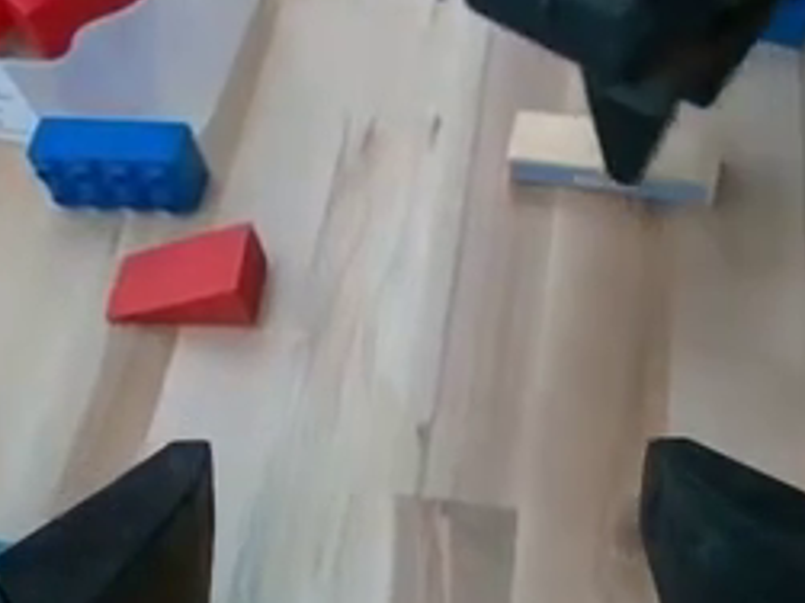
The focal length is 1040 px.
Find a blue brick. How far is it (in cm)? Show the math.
Pixel: (110, 161)
Edge pixels: (29, 159), (205, 169)
Size in the image = sqrt((205 - 29)**2 + (169 - 159)**2) = 176 px
True size ~ 6.9 cm
Depth = focal length * true size / size in the image = 1040 * 6.9 / 176 = 40.8 cm
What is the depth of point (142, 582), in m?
0.079
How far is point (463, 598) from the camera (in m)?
0.320
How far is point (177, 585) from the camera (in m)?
0.088
